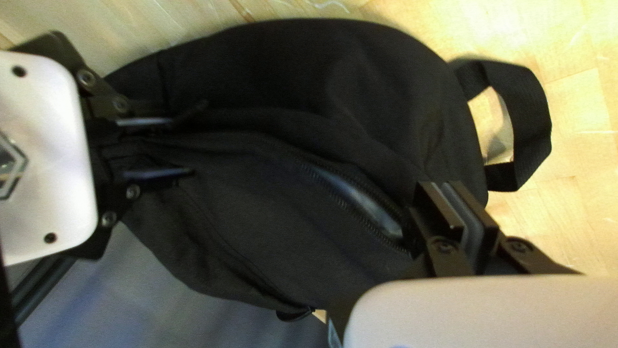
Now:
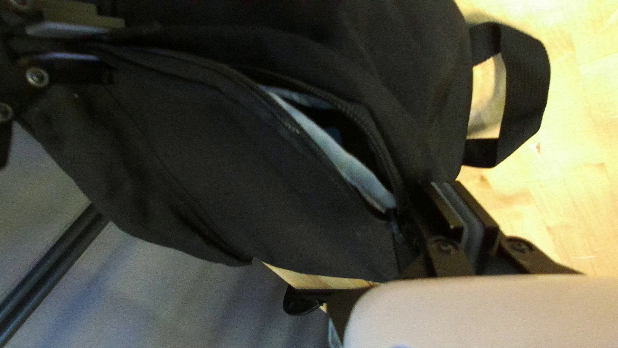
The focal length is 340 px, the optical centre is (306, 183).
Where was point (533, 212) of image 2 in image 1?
[512, 222]
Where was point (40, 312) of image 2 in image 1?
[33, 318]
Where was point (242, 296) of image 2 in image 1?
[236, 303]
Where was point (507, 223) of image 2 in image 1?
hidden
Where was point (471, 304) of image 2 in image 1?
on the gripper
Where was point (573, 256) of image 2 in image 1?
hidden
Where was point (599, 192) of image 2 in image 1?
[572, 204]
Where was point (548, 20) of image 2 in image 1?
[513, 42]
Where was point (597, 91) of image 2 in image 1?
[563, 109]
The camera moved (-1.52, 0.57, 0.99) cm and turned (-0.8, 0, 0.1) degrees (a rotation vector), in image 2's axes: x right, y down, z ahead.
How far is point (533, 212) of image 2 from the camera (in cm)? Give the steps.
Match in image 1: (512, 222)
Lens distortion: small
With the camera's turn undone = (512, 222) rotated by (0.8, 0, -0.1) degrees = (512, 217)
Shift in x = 512 - 533 = -21 px
Pixels from centre = 512 - 306 = 206 px
Depth = (focal length * move right - pixels from centre * move ahead) / shift = (340 * (-1.52) - 206 * 0.99) / (-21) = (-516.8 - 203.94) / (-21) = -720.74 / (-21) = 34.3 cm
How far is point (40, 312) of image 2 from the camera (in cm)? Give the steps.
Match in image 1: (33, 318)
Lens distortion: small
With the camera's turn undone = (33, 318) rotated by (0.8, 0, -0.1) degrees = (35, 313)
Shift in x = 35 - 40 = -5 px, too small to triangulate
Estimated depth ~ 53.4 cm
